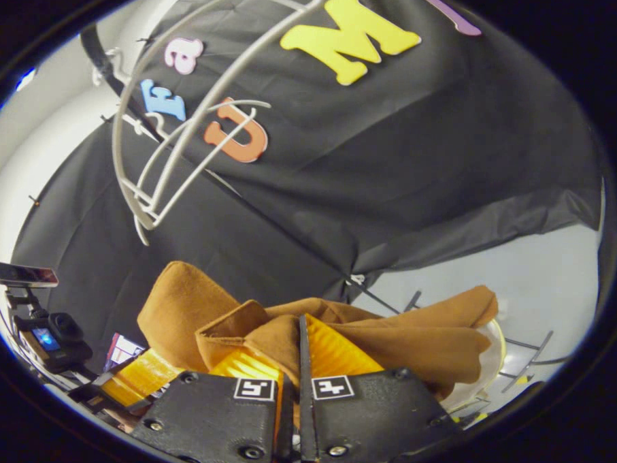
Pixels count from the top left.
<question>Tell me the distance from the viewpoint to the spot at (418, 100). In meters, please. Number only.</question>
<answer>0.485</answer>
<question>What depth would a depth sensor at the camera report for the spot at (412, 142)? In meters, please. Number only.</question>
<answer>0.623</answer>
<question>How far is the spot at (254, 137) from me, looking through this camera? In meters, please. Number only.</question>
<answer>0.746</answer>
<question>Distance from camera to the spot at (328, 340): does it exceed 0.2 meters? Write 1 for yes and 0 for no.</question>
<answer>0</answer>
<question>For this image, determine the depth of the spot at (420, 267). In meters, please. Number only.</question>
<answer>1.070</answer>
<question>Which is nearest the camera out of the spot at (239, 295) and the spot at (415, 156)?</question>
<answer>spot at (415, 156)</answer>
